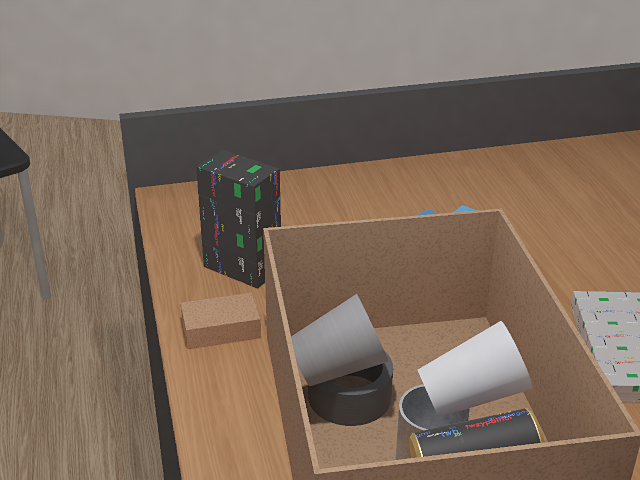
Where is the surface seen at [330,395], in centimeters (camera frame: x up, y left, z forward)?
(-17.8, -1.2, 108.0)

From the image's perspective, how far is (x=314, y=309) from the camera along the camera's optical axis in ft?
3.99

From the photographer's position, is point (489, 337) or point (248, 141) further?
point (248, 141)

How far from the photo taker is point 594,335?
1200mm

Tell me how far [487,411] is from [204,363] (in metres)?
0.35

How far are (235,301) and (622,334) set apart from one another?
1.640 feet

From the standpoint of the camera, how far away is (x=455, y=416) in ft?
3.40

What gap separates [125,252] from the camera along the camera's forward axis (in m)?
2.99

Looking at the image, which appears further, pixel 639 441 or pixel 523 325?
pixel 523 325

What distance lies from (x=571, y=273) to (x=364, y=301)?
337 mm

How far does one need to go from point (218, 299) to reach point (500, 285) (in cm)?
36.8

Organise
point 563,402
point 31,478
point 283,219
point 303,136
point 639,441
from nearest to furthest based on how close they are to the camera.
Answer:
1. point 639,441
2. point 563,402
3. point 283,219
4. point 303,136
5. point 31,478

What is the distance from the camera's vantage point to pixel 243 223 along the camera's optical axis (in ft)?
4.20

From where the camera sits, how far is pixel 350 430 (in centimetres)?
109.1

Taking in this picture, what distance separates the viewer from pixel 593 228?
146.5cm

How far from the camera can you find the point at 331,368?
104.9 cm

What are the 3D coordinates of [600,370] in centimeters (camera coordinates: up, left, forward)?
(-12.8, -27.5, 92.8)
